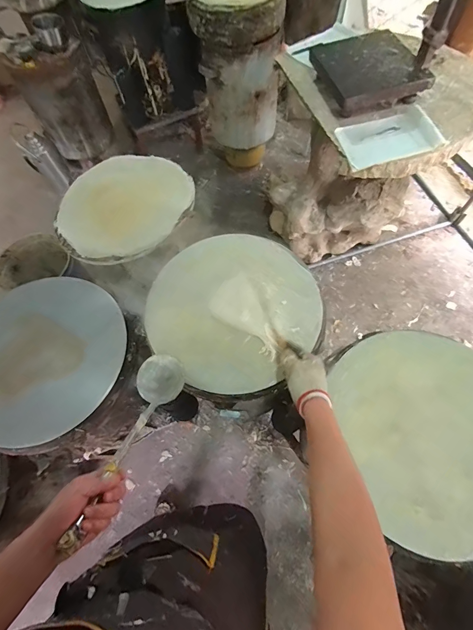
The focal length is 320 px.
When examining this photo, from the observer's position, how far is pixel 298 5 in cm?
184.9

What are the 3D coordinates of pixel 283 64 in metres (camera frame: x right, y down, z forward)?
(0.195, -1.031, 1.308)

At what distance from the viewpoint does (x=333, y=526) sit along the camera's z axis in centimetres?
35.7

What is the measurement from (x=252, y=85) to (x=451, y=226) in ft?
4.312

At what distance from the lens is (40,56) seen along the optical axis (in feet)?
5.144

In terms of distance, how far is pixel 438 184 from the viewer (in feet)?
6.319

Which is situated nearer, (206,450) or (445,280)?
(206,450)

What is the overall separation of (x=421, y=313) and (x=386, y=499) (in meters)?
1.241

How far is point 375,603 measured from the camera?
0.289 meters

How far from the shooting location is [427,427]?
577mm

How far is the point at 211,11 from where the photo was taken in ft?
4.317

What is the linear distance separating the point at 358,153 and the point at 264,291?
2.187ft

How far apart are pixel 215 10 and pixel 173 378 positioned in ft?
5.039

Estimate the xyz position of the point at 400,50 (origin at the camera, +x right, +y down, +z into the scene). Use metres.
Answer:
(0.578, -0.935, 1.123)

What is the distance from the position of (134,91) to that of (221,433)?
189.9 cm

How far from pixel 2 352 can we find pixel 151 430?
0.523 m

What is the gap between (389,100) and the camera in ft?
3.566

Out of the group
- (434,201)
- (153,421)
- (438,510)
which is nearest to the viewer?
(438,510)

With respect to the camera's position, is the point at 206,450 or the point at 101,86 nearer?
the point at 206,450

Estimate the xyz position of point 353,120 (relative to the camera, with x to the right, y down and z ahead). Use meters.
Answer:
(0.409, -0.684, 1.113)

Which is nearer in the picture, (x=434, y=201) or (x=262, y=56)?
(x=262, y=56)

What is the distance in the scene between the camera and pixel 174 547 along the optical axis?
1.676 feet

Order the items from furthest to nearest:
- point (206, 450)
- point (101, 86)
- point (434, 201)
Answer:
point (101, 86)
point (434, 201)
point (206, 450)
